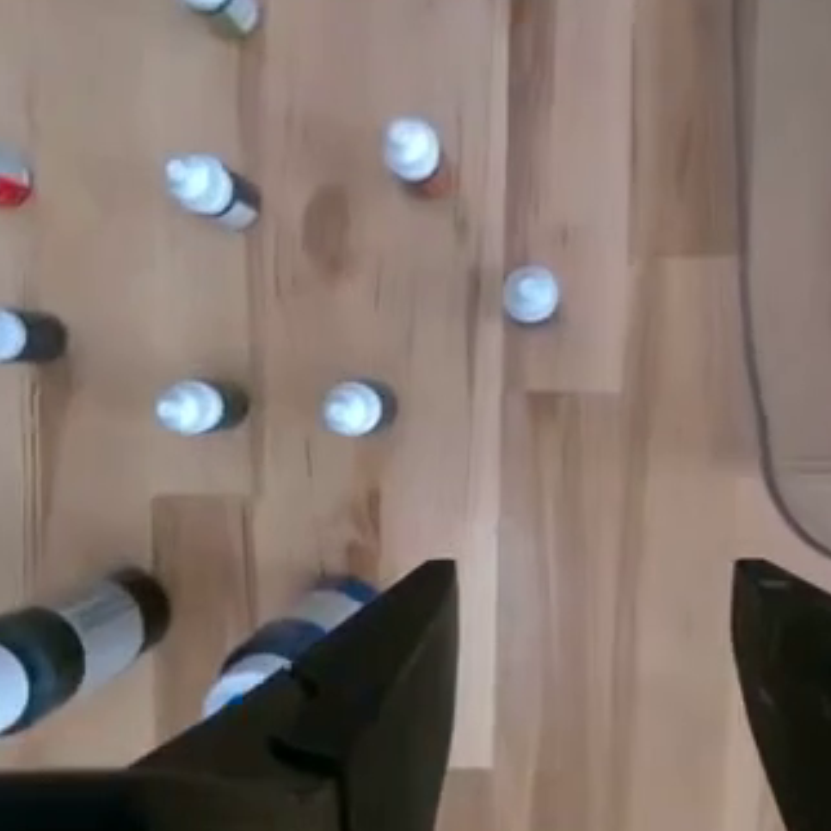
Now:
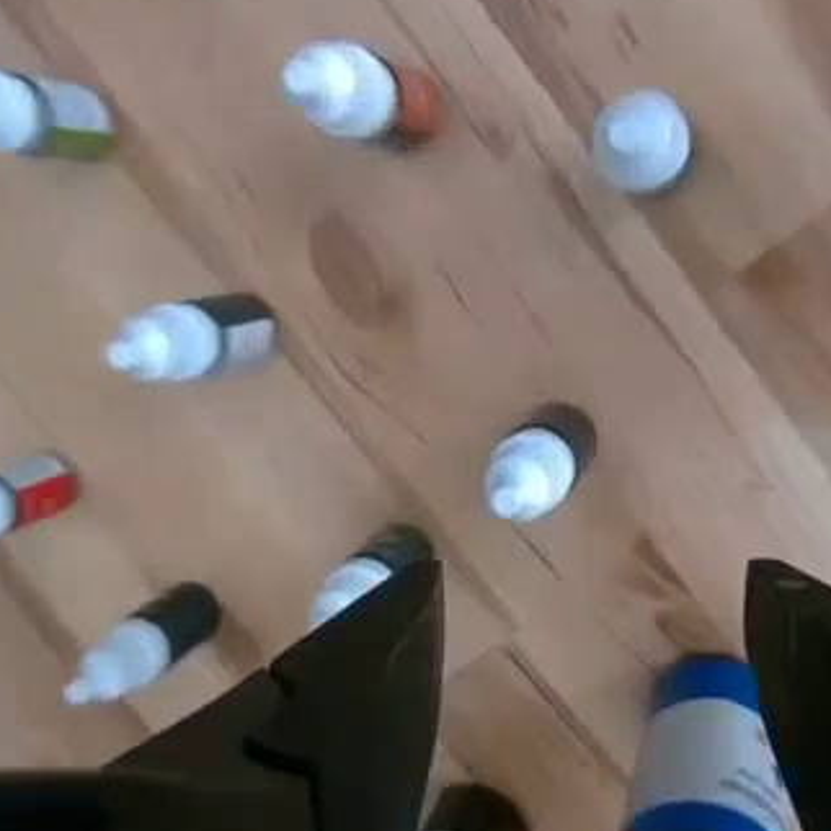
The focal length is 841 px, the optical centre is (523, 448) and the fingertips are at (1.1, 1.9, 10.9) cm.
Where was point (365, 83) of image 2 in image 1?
[426, 157]
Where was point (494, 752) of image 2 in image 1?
[182, 565]
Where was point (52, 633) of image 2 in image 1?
out of view
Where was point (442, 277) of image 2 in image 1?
[377, 273]
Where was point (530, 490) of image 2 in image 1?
[350, 416]
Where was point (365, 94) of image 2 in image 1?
[422, 161]
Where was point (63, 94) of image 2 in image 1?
out of view
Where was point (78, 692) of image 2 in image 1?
out of view
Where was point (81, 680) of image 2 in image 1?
out of view
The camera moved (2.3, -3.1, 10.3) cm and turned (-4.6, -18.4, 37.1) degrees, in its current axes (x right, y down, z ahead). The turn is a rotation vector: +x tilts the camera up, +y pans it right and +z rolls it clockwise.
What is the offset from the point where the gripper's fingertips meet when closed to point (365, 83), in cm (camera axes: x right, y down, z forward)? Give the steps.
Same point in image 1: (426, 157)
Lens distortion: small
Corrected for the turn = (426, 157) rotated by (4.6, 18.4, -37.1) degrees = (500, 125)
Parallax in x = 500 - 365 = 135 px
Pixels from centre = 500 - 523 = -23 px
Depth = (focal length * move right - pixels from centre * move ahead) / parallax = (841 * 2.3 - (-23) * 10.3) / 135 = (1934.3 - (-236.9)) / 135 = 2171.2 / 135 = 16.1 cm
Right of the camera = (x - centre x) * depth / focal length = (365 - 523) * 16.1 / 841 = -3.0 cm
Down from the camera = (y - centre y) * depth / focal length = (83 - 448) * 16.1 / 841 = -7.0 cm
From the fingertips = (right, down, depth) - fingertips = (-3.0, -7.0, 16.1) - (1.1, 1.9, 10.9) = (-4.1, -8.9, 5.2) cm
Is that point where the fingertips would close? no
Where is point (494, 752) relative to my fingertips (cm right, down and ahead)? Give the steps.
Same point in image 1: (182, 565)
Lens distortion: small
Corrected for the turn = (182, 565) rotated by (4.6, 18.4, -37.1) degrees = (561, 584)
Parallax in y = 584 - 752 = -168 px
Pixels from centre = 584 - 448 = 136 px
Depth = (focal length * move down - pixels from centre * move ahead) / parallax = (841 * (-3.1) - 136 * 10.3) / (-168) = (-2607.1 - 1400.8) / (-168) = -4007.9 / (-168) = 23.9 cm
Right of the camera = (x - centre x) * depth / focal length = (494 - 523) * 23.9 / 841 = -0.8 cm
Down from the camera = (y - centre y) * depth / focal length = (752 - 448) * 23.9 / 841 = 8.6 cm
From the fingertips = (right, down, depth) - fingertips = (-0.8, 8.6, 23.9) - (1.1, 1.9, 10.9) = (-1.9, 6.7, 13.0) cm
Is that point where the fingertips would close? no
